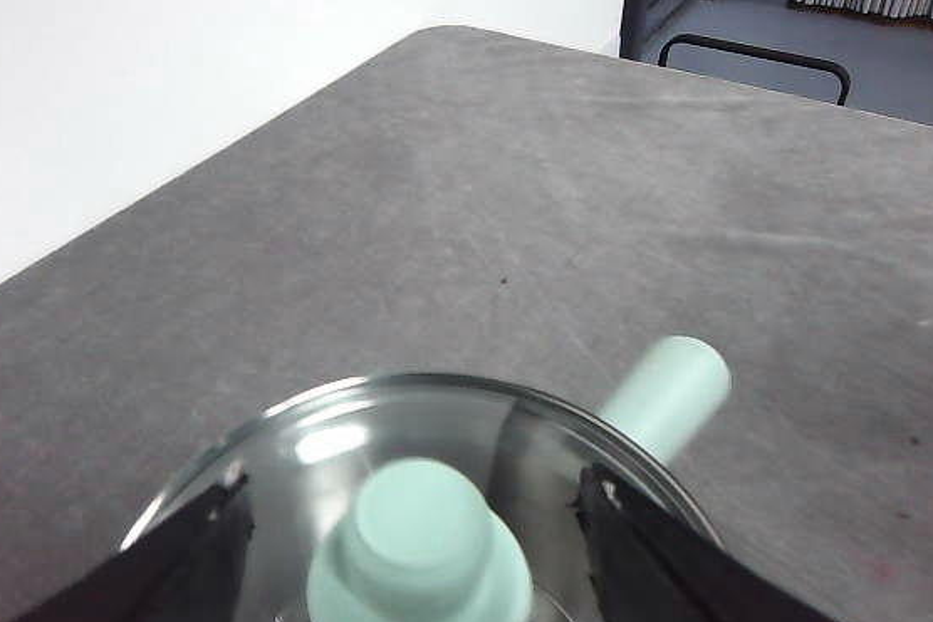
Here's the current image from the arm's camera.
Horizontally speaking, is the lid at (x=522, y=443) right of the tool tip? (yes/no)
yes
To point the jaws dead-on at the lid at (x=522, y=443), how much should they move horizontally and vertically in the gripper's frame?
0.030 m right; 0.043 m down
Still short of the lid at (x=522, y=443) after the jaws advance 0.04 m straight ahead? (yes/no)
yes
